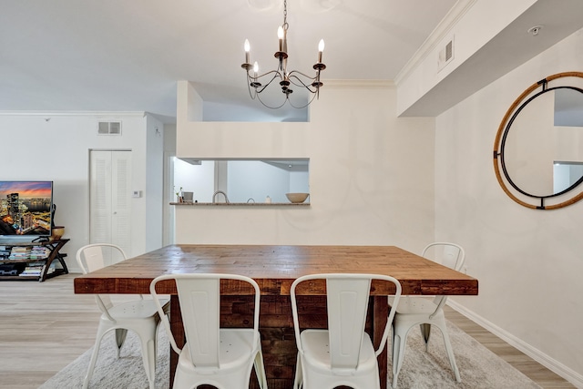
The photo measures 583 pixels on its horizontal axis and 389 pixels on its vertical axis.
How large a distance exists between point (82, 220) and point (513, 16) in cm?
577

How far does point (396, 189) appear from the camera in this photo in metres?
3.42

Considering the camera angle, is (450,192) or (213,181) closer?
(450,192)

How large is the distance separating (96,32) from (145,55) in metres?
0.45

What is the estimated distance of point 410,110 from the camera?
3.20 metres

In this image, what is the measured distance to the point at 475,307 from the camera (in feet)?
8.67

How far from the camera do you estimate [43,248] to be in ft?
13.5

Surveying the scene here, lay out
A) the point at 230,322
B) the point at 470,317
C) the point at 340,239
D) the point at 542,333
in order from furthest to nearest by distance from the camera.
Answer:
1. the point at 340,239
2. the point at 470,317
3. the point at 542,333
4. the point at 230,322

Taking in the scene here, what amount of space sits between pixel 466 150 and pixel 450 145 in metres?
0.31

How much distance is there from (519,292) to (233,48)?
128 inches

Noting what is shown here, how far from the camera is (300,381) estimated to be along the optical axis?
152cm

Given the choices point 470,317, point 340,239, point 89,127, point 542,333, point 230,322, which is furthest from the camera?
point 89,127

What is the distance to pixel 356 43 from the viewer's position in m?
2.56

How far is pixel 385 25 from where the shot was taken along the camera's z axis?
2.30 m

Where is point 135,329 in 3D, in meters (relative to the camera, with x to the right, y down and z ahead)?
(-0.92, 0.79, 1.60)

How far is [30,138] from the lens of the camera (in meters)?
4.48

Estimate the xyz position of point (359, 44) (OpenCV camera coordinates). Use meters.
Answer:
(0.64, -1.42, 2.58)

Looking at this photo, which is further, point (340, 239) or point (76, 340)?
point (340, 239)

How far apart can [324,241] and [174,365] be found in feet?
7.22

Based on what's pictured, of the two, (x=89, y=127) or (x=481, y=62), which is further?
(x=89, y=127)

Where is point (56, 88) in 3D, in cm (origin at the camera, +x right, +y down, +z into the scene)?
(-311, -140, 362)

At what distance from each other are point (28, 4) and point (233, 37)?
1522 mm

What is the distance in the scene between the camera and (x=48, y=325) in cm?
254
